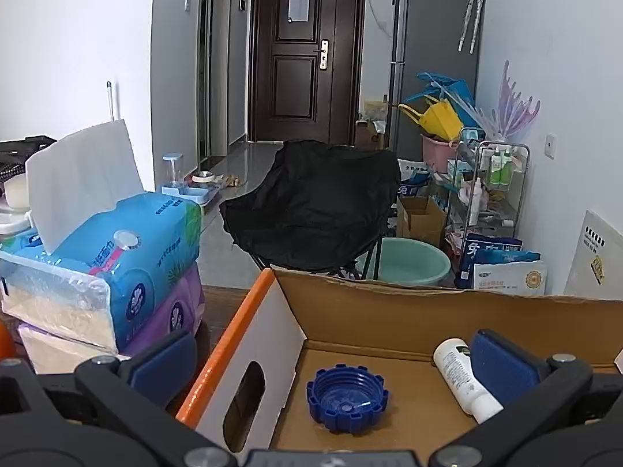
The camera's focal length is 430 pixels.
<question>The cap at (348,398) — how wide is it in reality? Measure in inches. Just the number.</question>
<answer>2.1</answer>
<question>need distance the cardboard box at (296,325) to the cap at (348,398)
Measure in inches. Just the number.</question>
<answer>3.2</answer>
